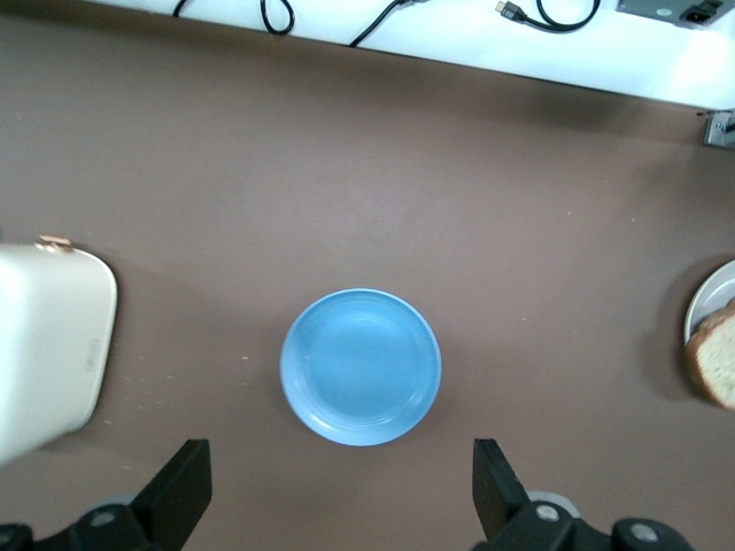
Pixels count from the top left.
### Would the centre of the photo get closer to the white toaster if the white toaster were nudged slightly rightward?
yes

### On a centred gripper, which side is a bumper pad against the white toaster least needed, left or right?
right

